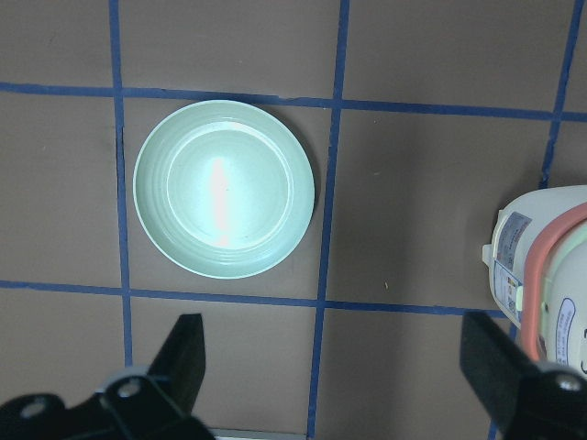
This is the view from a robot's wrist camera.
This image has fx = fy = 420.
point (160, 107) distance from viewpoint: 47.5cm.
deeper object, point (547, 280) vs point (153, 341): Point (153, 341).
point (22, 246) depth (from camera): 50.8cm.
